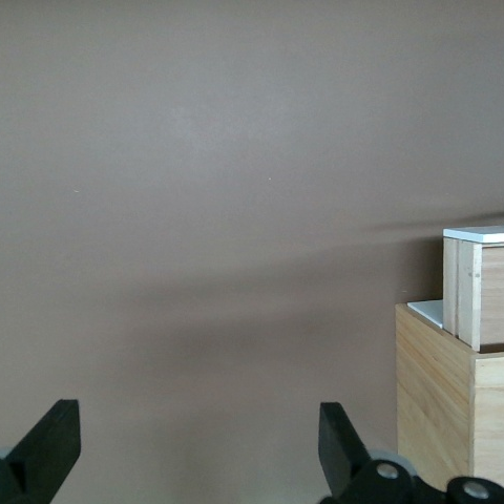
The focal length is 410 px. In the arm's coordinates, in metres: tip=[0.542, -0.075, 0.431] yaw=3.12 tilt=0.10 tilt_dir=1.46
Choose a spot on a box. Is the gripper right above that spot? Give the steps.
Box: at (479, 414)
Going straight down, the gripper lands at: (222, 241)
Gap right in the picture ≈ 0.271 m
Gap up in the picture ≈ -0.156 m
Picture right, in the arm's axes = (cos(yaw), sin(yaw)) = (cos(3.12), sin(3.12)) = (-1.000, 0.022)
Picture up, in the arm's axes = (-sin(yaw), cos(yaw)) = (-0.022, -1.000)
Move = gap right × picture right + gap up × picture up = 0.271 × (-1.000, 0.022) + (-0.156) × (-0.022, -1.000) = (-0.268, 0.162) m
Target = tip + move = (0.542, -0.075) + (-0.268, 0.162) = (0.274, 0.087) m
Distance to move = √((-0.268)² + 0.162²) = 0.313 m
Lined up (within 0.02 m)? 0.313 ≥ 0.02, so no
